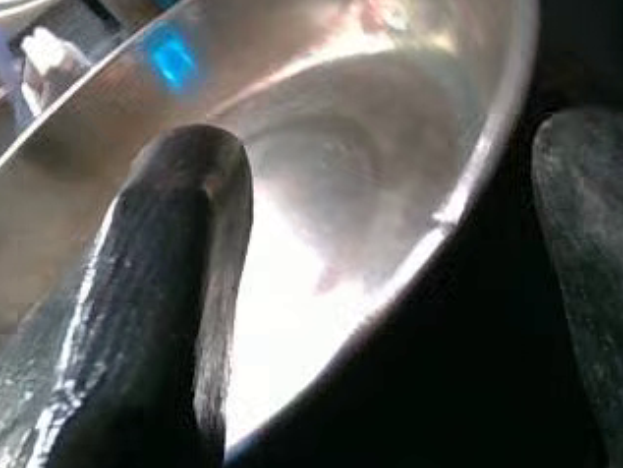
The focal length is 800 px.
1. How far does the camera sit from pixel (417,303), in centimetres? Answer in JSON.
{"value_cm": 10.4}
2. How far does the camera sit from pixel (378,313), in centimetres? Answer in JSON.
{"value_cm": 10.2}
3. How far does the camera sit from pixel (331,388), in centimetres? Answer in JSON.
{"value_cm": 10.4}
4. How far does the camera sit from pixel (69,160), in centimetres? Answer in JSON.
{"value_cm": 24.8}
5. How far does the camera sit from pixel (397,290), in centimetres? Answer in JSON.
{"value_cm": 10.3}
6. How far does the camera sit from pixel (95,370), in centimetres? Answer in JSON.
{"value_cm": 5.9}
